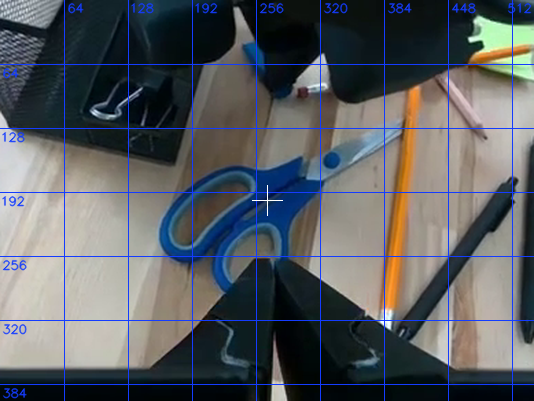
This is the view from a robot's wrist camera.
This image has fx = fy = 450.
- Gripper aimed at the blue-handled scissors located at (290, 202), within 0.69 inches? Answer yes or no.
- no
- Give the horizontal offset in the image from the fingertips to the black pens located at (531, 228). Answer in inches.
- About 6.7 inches to the right.
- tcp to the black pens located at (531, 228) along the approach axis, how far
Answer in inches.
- About 6.2 inches.
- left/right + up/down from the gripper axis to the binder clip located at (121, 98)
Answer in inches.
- Go 3.2 inches to the left and 1.0 inches up.
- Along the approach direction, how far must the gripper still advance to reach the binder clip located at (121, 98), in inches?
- 6.8 inches more.
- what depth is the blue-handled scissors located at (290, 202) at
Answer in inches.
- About 10.4 inches from the camera.
